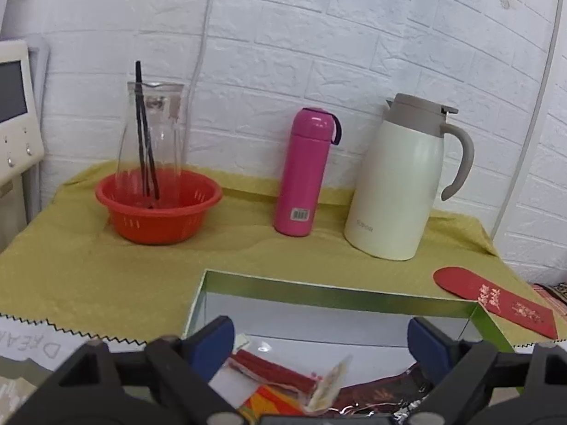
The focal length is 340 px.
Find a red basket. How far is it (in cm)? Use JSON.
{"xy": [144, 226], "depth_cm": 38.5}
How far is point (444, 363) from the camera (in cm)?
11.0
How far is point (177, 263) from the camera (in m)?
0.39
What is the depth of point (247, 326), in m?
0.31
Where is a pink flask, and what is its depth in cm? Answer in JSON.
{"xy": [315, 128], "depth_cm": 48.2}
